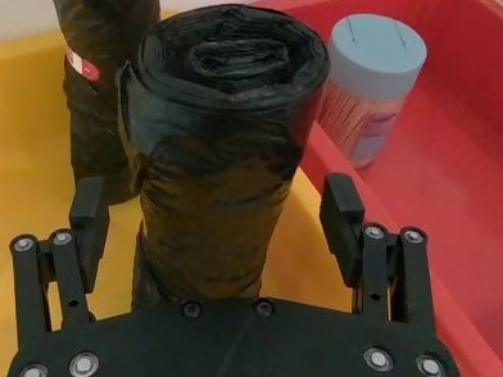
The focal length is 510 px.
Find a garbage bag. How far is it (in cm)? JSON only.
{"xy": [232, 96], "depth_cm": 11.5}
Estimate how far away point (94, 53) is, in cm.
22.0
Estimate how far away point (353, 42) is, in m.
0.262
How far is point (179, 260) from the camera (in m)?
0.165
